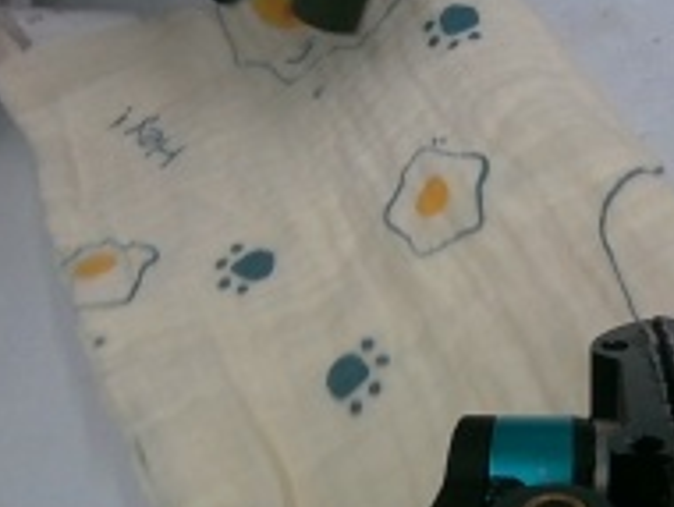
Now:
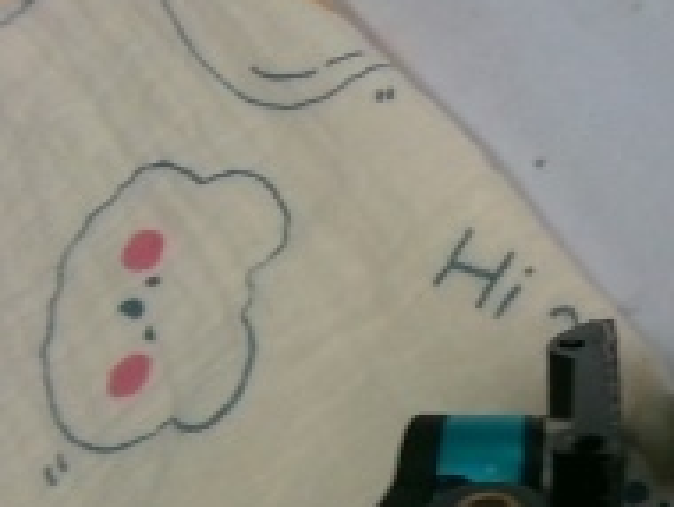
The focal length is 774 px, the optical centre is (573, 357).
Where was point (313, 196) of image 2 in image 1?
out of view
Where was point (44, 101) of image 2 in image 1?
[475, 339]
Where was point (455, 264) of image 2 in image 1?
out of view
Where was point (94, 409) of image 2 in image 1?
out of view
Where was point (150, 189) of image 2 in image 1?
hidden
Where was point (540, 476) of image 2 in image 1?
on the gripper
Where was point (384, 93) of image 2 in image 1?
out of view
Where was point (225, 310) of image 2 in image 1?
out of view
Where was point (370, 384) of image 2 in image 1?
out of view
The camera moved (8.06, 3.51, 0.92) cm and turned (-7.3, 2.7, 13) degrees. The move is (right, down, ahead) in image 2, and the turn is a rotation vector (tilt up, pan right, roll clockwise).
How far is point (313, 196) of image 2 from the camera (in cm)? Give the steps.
Match in image 1: out of view, so can't triangulate
Estimated depth ≈ 14.0 cm
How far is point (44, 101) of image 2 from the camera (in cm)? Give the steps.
Match in image 1: (475, 339)
Lens distortion: small
Corrected for the turn = (475, 339) rotated by (7.3, -2.7, -13) degrees = (424, 267)
Parallax in x = 424 − 44 = 380 px
Pixels from centre = 424 − 573 = -149 px
Depth = (focal length × move right − pixels from centre × move ahead) / parallax = (774 × 8.06 − (-149) × 0.92) / 380 = (6238.44 − (-137.08)) / 380 = 6375.52 / 380 = 16.8 cm
